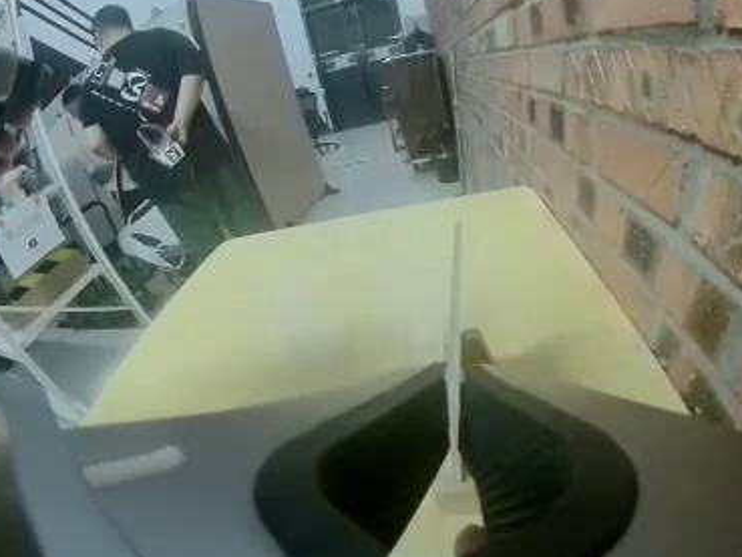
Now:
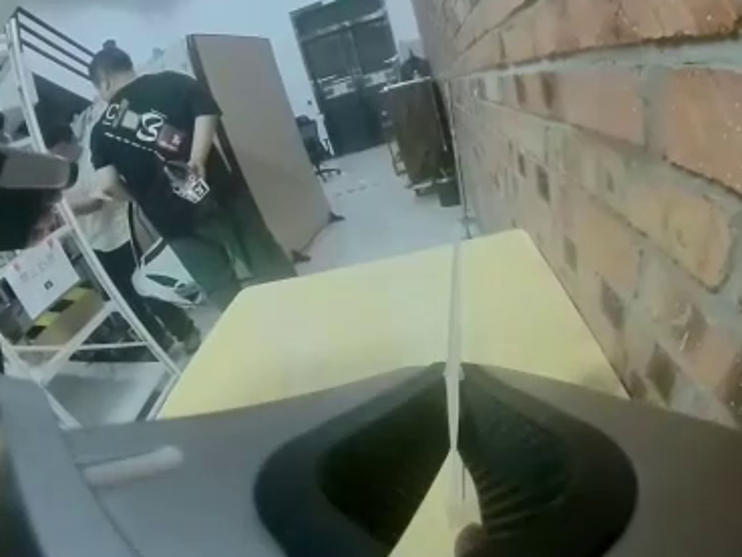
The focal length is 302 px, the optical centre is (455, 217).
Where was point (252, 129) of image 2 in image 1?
[249, 97]
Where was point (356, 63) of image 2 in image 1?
[360, 37]
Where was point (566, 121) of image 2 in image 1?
[591, 33]
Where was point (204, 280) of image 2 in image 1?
[190, 244]
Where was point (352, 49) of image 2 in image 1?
[357, 22]
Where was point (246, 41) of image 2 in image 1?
[247, 4]
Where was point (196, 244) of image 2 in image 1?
[181, 208]
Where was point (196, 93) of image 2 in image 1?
[183, 51]
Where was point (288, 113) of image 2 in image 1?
[288, 83]
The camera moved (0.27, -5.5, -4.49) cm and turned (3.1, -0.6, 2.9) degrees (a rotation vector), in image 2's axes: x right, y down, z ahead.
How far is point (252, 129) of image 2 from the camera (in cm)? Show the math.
In image 1: (249, 97)
Lens distortion: too large to triangulate
Estimated depth: about 199.7 cm
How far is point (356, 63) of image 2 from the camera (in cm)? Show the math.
In image 1: (360, 37)
Lens distortion: too large to triangulate
Estimated depth: about 479.4 cm
